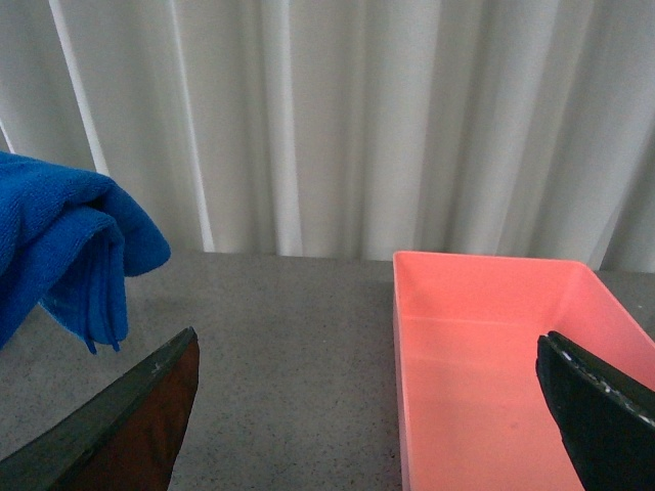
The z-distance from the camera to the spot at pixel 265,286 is 25.6 inches.
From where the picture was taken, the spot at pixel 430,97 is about 22.3 inches away.
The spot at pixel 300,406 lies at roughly 17.6 inches from the camera.
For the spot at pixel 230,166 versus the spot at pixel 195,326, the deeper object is the spot at pixel 230,166.
